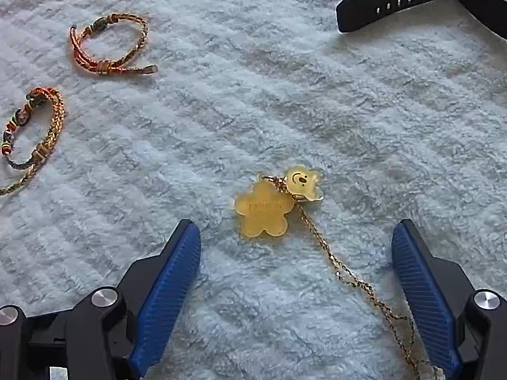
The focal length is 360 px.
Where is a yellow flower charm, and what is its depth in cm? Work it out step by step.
Location: (263, 208)
Edges: (235, 209), (293, 206)
Apparent size = √((293 − 235)² + (209 − 206)²) = 58 px
True size ≈ 2.1 cm
Distance = focal length × true size / apparent size = 360 × 2.1 / 58 = 13.0 cm
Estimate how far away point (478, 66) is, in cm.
15.1
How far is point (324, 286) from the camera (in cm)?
11.1
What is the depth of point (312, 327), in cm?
10.4
